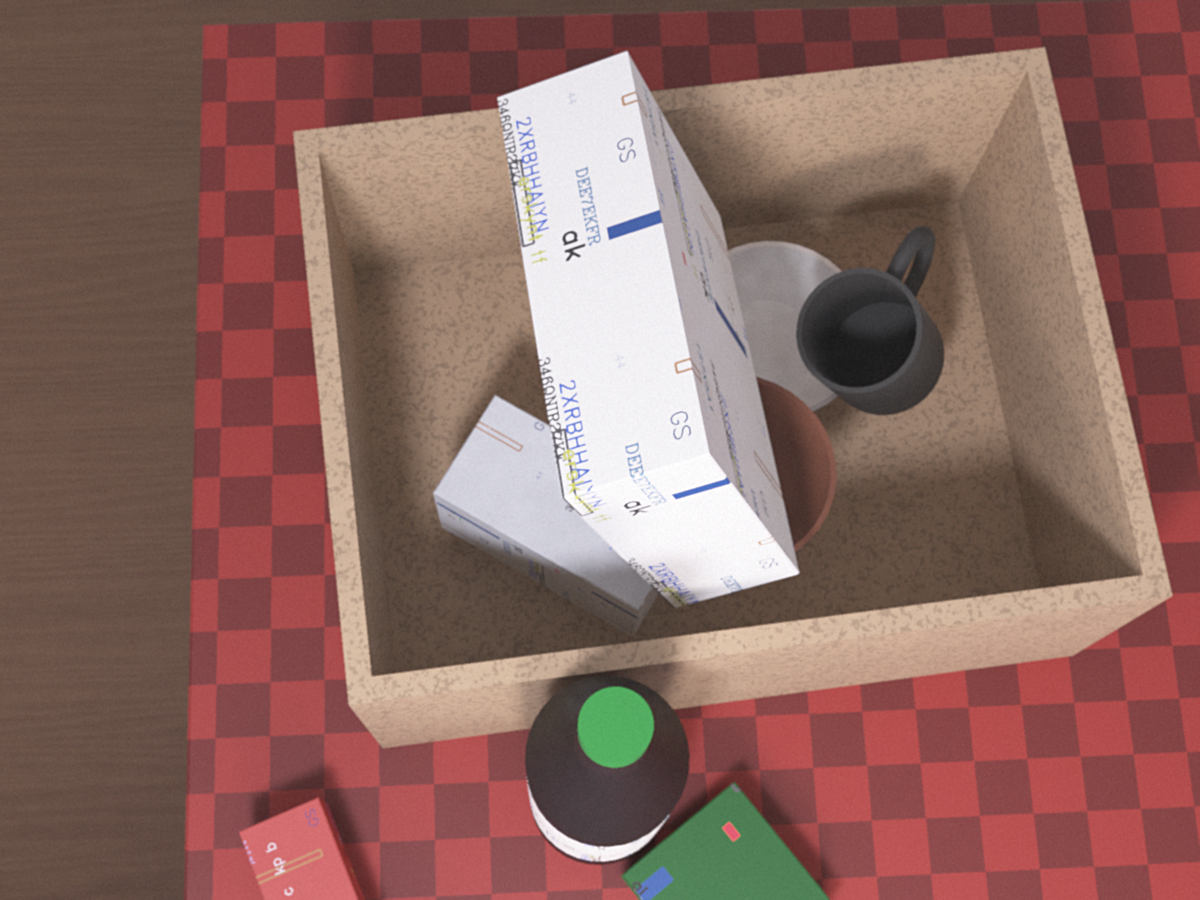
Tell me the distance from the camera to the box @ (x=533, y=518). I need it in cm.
Roughly 94.3 cm from the viewpoint.
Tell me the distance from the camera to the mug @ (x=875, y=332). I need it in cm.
Roughly 100.9 cm from the viewpoint.
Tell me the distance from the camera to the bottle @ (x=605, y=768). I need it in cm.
Roughly 71.7 cm from the viewpoint.
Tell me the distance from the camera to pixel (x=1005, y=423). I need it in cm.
Roughly 104.6 cm from the viewpoint.
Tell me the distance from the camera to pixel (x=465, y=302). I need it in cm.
Roughly 106.1 cm from the viewpoint.
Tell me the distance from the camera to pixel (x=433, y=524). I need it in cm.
Roughly 102.1 cm from the viewpoint.
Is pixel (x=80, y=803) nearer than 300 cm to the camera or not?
yes
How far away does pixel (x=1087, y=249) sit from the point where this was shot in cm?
Estimated at 90.0 cm.
